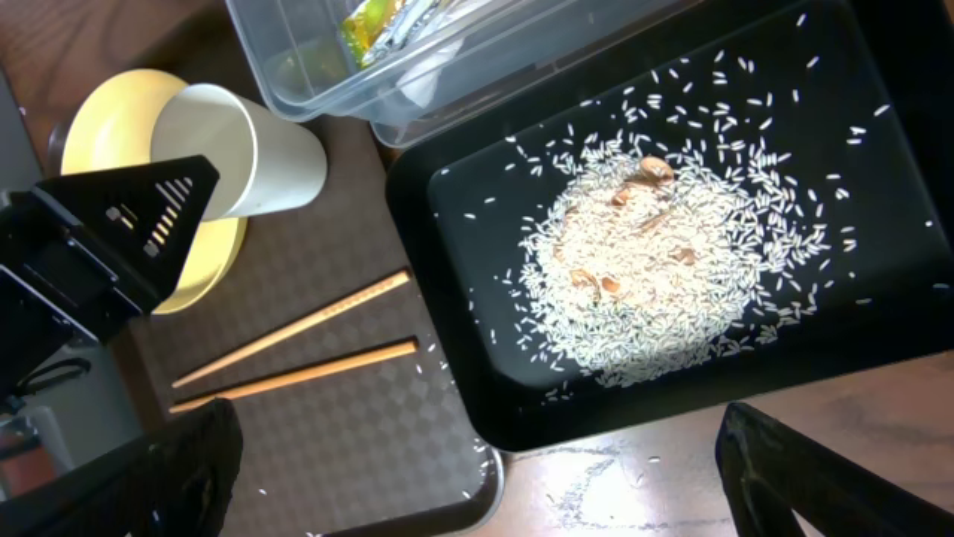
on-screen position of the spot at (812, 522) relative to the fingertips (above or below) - Below
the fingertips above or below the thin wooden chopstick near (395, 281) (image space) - Below
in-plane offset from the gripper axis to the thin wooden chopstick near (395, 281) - Left 53 mm; down 75 mm
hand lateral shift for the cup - Left 115 mm
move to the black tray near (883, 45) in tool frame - Right 199 mm; up 72 mm; forward 187 mm
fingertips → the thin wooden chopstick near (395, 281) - 241 mm
